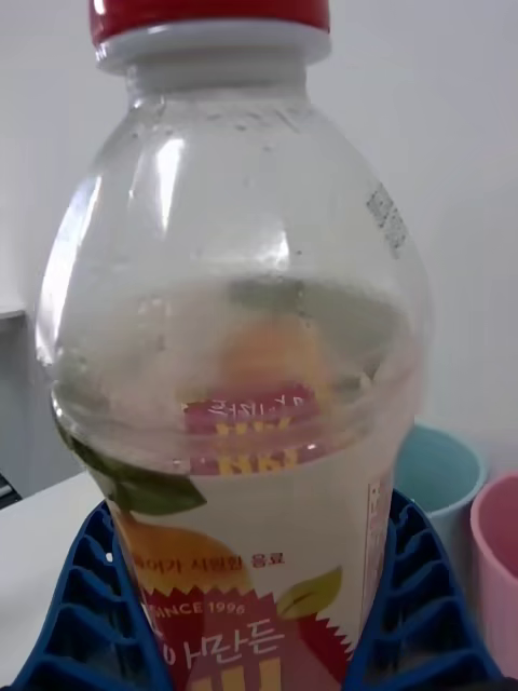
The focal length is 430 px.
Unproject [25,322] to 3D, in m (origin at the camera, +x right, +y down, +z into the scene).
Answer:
(-0.714, -0.083, 1.313)

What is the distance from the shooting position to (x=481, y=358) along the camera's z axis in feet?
1.399

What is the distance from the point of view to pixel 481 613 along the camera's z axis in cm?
27.0

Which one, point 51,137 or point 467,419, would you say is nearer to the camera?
point 467,419

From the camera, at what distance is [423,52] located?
0.402 m

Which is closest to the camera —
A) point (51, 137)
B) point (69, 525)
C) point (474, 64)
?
point (474, 64)

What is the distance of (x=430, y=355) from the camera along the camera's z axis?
45.1 cm

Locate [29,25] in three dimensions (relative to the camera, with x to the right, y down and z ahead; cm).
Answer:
(-47.7, -68.6, 89.1)

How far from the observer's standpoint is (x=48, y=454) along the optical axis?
4.782ft

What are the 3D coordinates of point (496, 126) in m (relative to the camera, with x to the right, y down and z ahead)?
(0.222, -0.203, 0.384)

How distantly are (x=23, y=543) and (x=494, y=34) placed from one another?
885 mm

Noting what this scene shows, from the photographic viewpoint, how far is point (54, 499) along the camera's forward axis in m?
0.801

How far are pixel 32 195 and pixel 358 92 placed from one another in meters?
0.937

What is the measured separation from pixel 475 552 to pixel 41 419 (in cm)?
144.1

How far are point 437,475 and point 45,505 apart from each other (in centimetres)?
70.4

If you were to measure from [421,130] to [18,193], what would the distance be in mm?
1090

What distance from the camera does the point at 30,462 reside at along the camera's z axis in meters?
1.614

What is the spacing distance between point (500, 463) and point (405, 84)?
39.7 centimetres

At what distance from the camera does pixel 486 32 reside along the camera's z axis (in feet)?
1.206

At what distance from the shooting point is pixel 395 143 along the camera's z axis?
437 mm

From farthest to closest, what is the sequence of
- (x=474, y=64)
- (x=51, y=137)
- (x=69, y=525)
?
(x=51, y=137), (x=69, y=525), (x=474, y=64)

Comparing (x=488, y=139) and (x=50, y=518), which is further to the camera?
(x=50, y=518)

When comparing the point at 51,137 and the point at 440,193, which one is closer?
the point at 440,193
